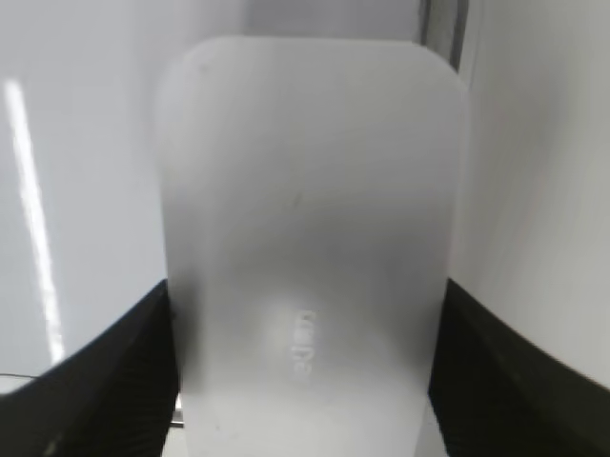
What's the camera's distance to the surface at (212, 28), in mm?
About 157 mm.
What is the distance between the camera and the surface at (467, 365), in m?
About 0.090 m.
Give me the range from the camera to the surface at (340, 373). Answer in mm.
About 106 mm.
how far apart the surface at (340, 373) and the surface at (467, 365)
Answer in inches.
About 1.1 in.
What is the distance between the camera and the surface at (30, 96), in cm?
About 17.0 cm.
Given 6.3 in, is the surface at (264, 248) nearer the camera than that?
Yes.
